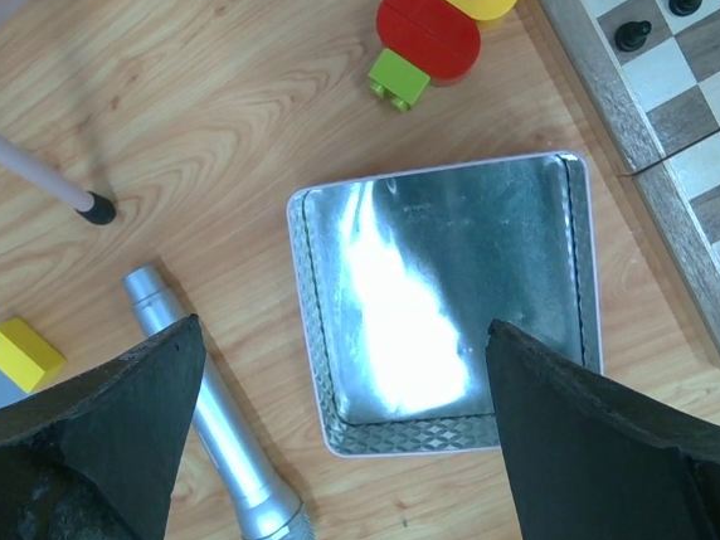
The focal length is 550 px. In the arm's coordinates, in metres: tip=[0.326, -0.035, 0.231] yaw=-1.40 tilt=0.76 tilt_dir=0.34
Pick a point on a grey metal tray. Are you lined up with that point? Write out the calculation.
Grey metal tray: pixel (438, 249)
Where the gripper would land if lowered vertically: (397, 248)
Offset right in the image ≈ 0.027 m
Offset up in the image ≈ -0.001 m
Image right, in the arm's axes = (cos(yaw), sin(yaw)) = (cos(-1.40), sin(-1.40)) = (0.170, -0.985)
Image up, in the arm's axes = (-sin(yaw), cos(yaw)) = (0.985, 0.170)
Move = offset right × image right + offset up × image up = 0.027 × (0.170, -0.985) + (-0.001) × (0.985, 0.170) = (0.004, -0.027) m
Target = tip + move = (0.326, -0.035) + (0.004, -0.027) = (0.330, -0.062) m
Length of the move = √(0.004² + (-0.027)²) = 0.027 m
Lined up (within 0.02 m)? 0.027 ≥ 0.02, so no
